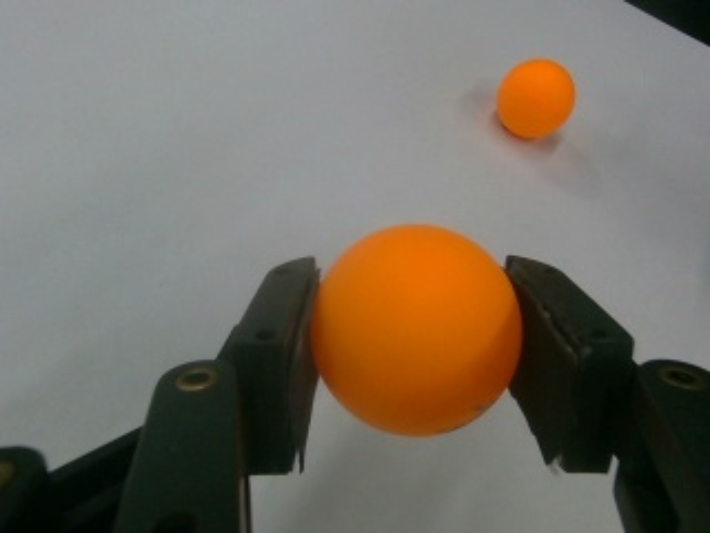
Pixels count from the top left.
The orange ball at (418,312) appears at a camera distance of 7cm.
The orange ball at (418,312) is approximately 4cm in width.
